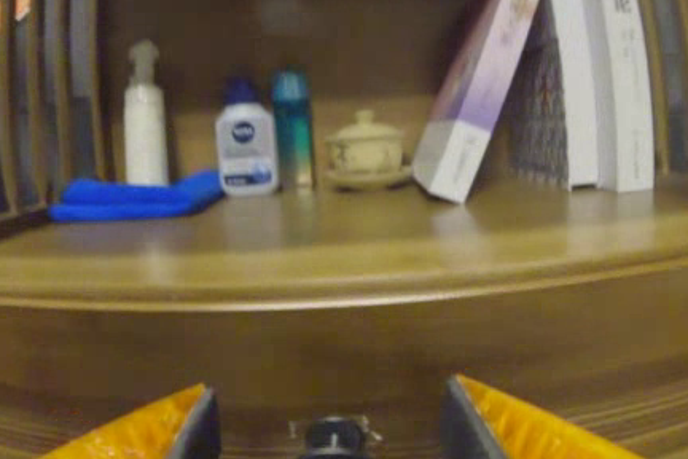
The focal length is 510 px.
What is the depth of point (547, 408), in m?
0.207
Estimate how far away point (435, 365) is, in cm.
20.8
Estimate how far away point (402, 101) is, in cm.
54.9
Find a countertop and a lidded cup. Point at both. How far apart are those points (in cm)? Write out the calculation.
Countertop: at (344, 251), depth ≈ 27.2 cm
Lidded cup: at (365, 149), depth ≈ 46.5 cm
Difference across the image ≈ 8.2 cm
Depth difference = 46.5 − 27.2 = 19.3 cm
Straight-line distance = √(difference across the image² + depth difference²) = √(8.2² + 19.3²) = 21.0 cm
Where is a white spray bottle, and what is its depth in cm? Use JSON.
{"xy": [145, 118], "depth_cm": 51.7}
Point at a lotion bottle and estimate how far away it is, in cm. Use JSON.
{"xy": [246, 149], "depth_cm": 50.9}
